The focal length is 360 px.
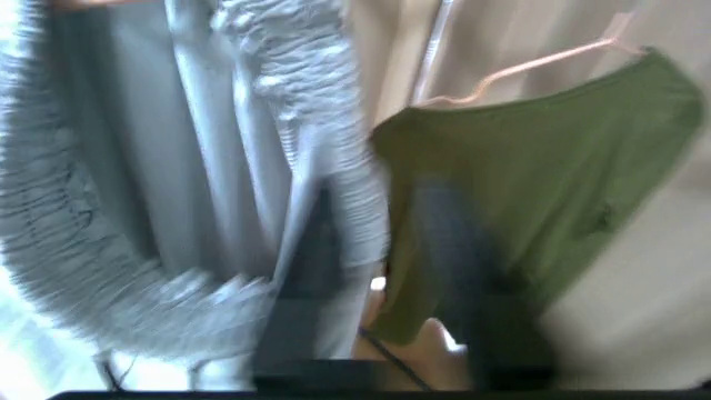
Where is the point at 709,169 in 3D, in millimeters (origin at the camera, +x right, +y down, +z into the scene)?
(533, -48, 528)

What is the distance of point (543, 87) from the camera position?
60.0 cm

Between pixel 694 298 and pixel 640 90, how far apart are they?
0.544 meters

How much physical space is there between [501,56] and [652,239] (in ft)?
1.410

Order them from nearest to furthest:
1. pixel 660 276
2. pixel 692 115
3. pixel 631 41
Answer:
pixel 692 115
pixel 631 41
pixel 660 276

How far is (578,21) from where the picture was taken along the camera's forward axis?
505mm

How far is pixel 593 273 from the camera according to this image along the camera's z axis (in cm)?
76.2

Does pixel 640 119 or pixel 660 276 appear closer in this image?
pixel 640 119

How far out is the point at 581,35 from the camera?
0.514 meters

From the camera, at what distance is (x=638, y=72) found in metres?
0.356

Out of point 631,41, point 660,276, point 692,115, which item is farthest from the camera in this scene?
point 660,276

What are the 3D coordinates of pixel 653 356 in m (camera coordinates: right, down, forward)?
(0.675, 0.345, 0.792)

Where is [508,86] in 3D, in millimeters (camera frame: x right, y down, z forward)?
(283, -207, 643)

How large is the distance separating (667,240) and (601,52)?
0.364 meters

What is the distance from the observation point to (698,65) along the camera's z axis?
0.462 m

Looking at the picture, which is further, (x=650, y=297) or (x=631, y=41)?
(x=650, y=297)

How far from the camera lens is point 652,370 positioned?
81.4 cm

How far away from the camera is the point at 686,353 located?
0.746m

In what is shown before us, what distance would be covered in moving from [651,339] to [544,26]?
2.325ft

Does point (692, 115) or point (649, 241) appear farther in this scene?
point (649, 241)

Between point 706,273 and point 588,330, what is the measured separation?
12.12 inches

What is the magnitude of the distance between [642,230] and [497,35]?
43.8 centimetres

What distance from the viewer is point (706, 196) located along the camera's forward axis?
55.1 centimetres
